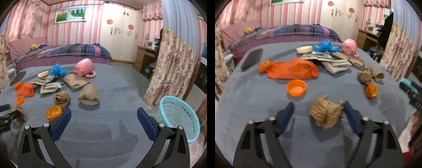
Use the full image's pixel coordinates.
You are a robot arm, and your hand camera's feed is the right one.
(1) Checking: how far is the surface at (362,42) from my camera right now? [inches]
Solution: I'd estimate 69.9 in.
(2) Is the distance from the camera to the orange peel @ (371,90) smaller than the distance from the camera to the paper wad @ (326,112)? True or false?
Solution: False.
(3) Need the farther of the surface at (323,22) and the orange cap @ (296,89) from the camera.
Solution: The surface at (323,22) is deeper.
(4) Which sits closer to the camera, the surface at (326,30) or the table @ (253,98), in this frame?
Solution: The table @ (253,98) is the nearer one.
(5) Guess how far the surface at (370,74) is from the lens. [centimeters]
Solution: That's 18.7 cm.
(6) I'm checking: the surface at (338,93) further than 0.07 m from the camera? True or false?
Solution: True.
